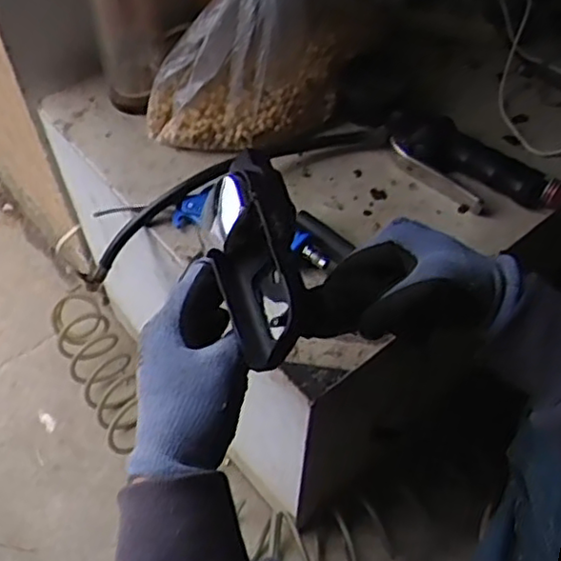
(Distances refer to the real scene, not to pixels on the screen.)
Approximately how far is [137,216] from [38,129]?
21.1cm

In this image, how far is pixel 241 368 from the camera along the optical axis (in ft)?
1.30

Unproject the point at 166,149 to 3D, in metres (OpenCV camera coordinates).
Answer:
(-0.114, -0.131, 0.680)

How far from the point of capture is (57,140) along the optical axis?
72.9 centimetres

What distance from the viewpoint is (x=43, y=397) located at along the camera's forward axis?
1.00 meters

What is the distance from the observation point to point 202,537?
361 millimetres

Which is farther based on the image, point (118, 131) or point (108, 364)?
point (108, 364)

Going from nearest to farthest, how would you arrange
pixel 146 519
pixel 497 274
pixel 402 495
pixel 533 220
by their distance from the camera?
pixel 146 519
pixel 497 274
pixel 533 220
pixel 402 495

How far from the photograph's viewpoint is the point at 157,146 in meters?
0.68

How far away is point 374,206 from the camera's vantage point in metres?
0.65

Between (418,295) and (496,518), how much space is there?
401mm

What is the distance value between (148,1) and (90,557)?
674 mm

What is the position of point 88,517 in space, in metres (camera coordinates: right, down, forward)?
(-0.261, 0.322, 0.909)

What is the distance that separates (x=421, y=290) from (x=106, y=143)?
0.39 metres

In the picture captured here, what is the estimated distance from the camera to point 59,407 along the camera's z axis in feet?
3.22

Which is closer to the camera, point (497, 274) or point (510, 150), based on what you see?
point (497, 274)

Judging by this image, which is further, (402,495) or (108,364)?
(108,364)

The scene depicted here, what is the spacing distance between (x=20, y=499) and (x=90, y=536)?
0.12 meters

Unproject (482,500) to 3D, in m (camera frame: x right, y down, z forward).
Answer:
(0.276, 0.301, 0.905)

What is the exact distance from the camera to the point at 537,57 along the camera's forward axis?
2.317 ft

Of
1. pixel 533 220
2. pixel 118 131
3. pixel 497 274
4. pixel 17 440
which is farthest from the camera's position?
pixel 17 440

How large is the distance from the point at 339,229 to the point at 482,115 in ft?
0.70

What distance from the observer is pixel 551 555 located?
550mm
